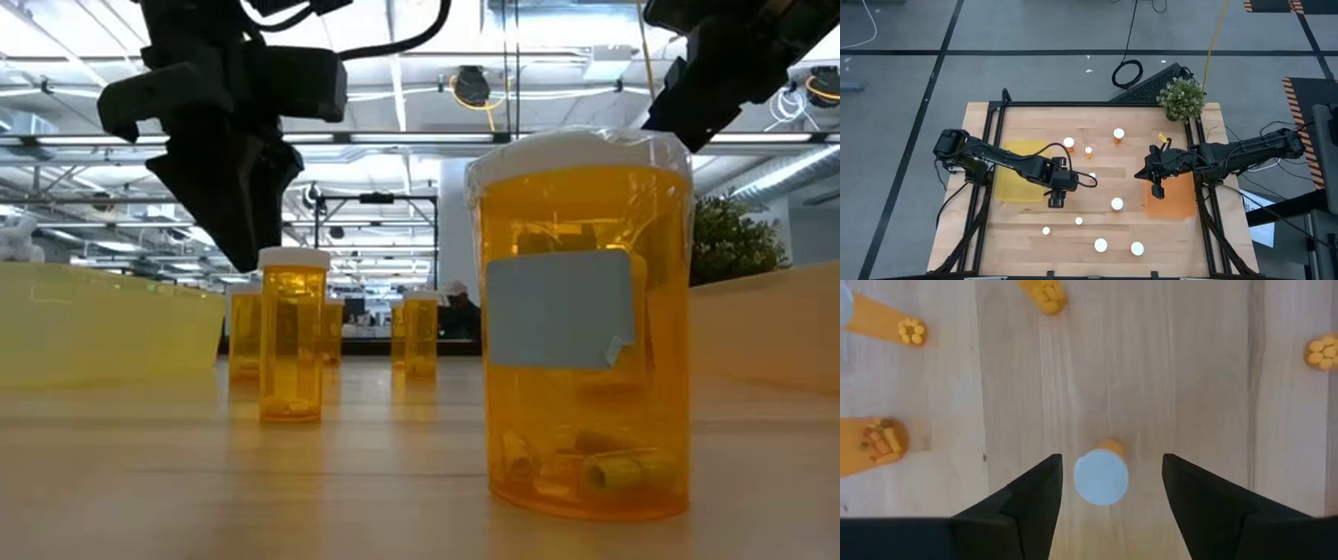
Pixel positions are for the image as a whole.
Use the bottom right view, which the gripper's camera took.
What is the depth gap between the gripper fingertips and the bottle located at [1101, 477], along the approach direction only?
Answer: 0.6 cm
